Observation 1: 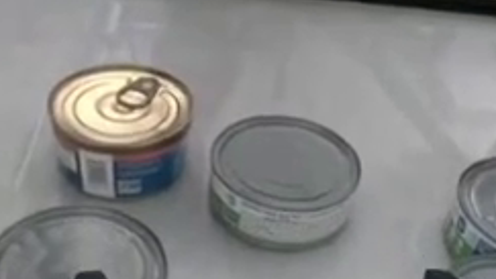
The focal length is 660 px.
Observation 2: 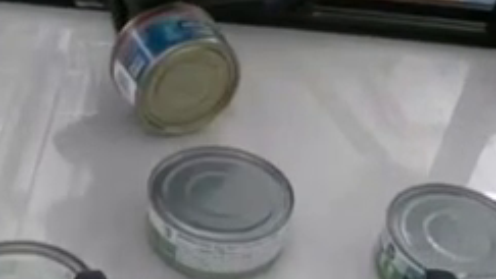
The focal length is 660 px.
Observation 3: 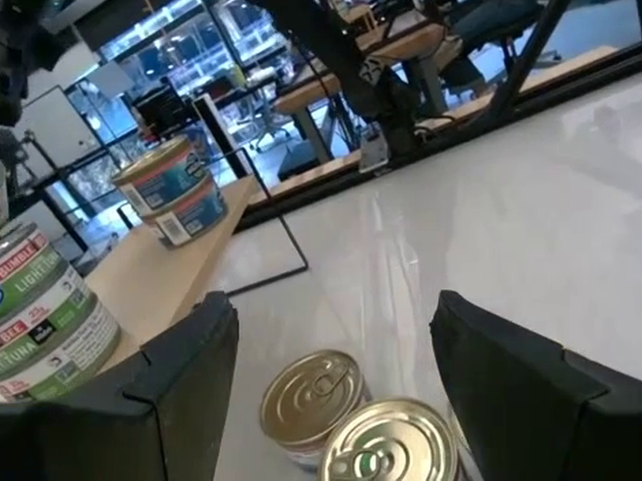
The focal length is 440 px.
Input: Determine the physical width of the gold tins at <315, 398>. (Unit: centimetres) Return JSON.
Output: {"estimate_cm": 8.4}
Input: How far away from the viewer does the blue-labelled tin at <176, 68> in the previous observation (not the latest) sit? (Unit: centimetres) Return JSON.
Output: {"estimate_cm": 43.4}
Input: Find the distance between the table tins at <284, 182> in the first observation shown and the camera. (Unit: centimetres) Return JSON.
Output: {"estimate_cm": 36.9}
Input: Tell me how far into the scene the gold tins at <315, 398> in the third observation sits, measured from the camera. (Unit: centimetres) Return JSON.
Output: {"estimate_cm": 33.3}
